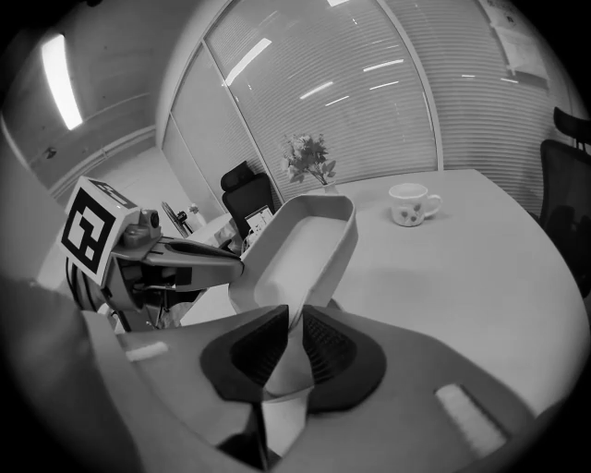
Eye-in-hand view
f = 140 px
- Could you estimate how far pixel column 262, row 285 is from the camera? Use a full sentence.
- Relative to the camera, pixel column 262, row 285 sits at a depth of 172 mm.
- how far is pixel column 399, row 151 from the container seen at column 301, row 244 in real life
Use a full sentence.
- The estimated distance from pixel column 399, row 151 to the container seen at column 301, row 244 is 770 mm.
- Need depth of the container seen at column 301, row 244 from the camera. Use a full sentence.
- Relative to the camera, the container seen at column 301, row 244 sits at a depth of 185 mm.
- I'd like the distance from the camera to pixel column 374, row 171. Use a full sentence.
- The distance from the camera to pixel column 374, row 171 is 677 mm.
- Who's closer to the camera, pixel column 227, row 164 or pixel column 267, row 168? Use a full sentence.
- Weighing pixel column 227, row 164 against pixel column 267, row 168 for camera distance, the nearer is pixel column 267, row 168.
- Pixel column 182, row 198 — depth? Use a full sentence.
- Measured from the camera, pixel column 182, row 198 is 2203 mm away.
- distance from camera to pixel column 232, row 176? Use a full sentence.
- In this image, the depth of pixel column 232, row 176 is roughly 1090 mm.
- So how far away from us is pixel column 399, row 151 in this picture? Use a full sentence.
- Pixel column 399, row 151 has a depth from the camera of 544 mm.
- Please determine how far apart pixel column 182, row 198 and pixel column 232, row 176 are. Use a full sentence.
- Measured point to point, pixel column 182, row 198 and pixel column 232, row 176 are 1982 mm apart.
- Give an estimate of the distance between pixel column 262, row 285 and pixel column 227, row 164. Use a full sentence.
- The Euclidean distance from pixel column 262, row 285 to pixel column 227, row 164 measures 1434 mm.
